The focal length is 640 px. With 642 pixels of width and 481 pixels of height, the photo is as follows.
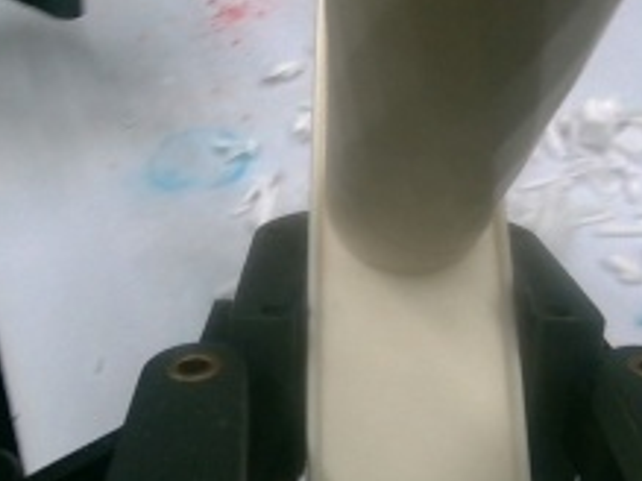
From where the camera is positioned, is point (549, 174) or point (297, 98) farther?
point (297, 98)

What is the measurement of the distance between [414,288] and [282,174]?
217mm

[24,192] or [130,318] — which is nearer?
[130,318]

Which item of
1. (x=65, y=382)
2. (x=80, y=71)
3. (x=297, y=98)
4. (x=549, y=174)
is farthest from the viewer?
(x=80, y=71)

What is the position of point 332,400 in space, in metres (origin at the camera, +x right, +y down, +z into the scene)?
(0.002, 0.020, 0.080)

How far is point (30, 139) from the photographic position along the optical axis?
12.99 inches

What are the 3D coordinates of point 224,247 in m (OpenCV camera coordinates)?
(-0.041, 0.003, 0.275)

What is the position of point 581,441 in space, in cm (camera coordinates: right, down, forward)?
(3.2, 2.5, 7.6)

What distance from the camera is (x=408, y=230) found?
87 millimetres

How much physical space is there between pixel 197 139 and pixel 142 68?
72mm

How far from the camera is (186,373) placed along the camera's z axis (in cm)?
7.4

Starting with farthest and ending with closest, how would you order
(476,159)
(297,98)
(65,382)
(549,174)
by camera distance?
1. (297,98)
2. (549,174)
3. (65,382)
4. (476,159)

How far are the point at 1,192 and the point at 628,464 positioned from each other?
0.308 meters

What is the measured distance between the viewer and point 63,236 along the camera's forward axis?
0.286 m

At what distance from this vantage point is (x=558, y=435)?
7.9 cm

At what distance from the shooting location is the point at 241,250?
274mm

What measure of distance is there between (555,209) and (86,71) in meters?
0.264

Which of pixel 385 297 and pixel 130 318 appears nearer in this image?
pixel 385 297

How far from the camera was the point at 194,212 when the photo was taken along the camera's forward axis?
0.290 m

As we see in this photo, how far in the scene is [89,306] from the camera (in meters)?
0.260

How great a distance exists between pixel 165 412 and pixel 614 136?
29.5 cm

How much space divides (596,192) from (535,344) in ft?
0.745

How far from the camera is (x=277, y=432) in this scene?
0.078 m
